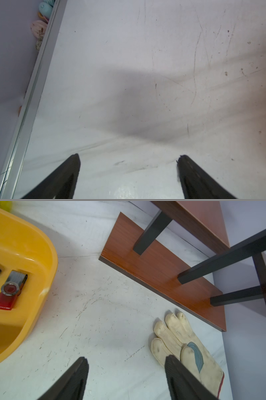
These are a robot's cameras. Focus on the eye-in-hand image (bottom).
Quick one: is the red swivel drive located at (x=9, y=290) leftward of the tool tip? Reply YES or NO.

YES

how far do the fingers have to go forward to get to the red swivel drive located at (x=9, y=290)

Around 3.2 inches

